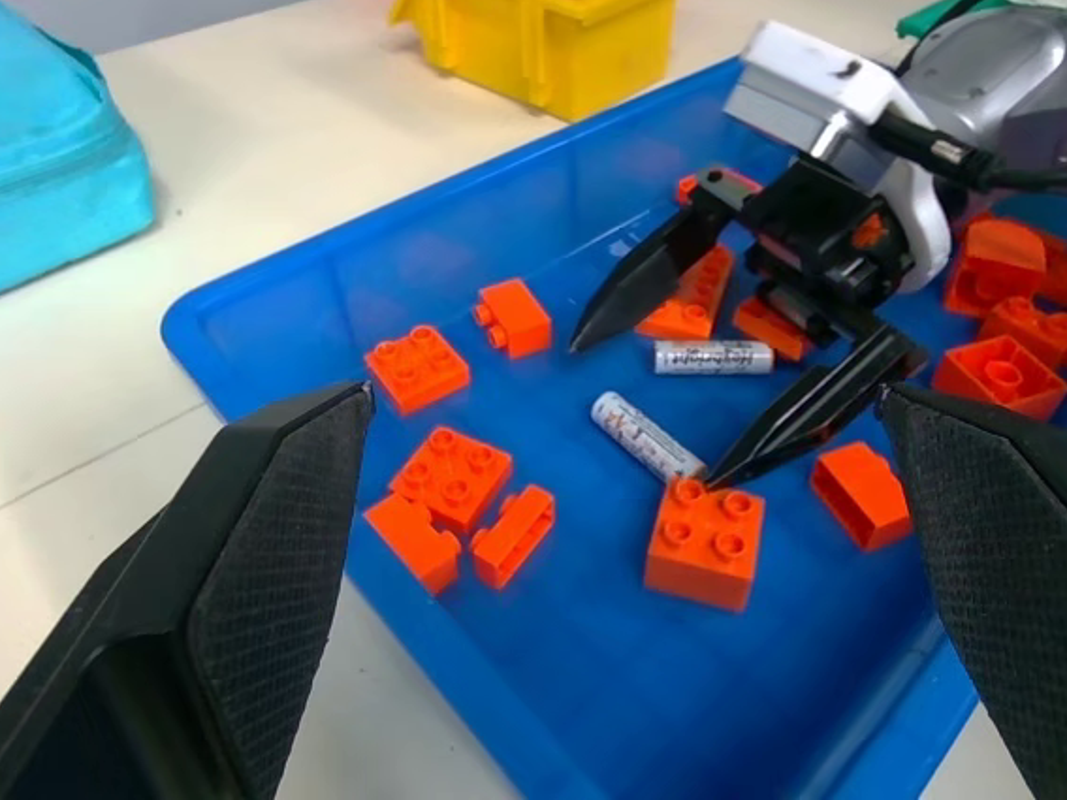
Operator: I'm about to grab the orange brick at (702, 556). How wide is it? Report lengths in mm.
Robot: 31
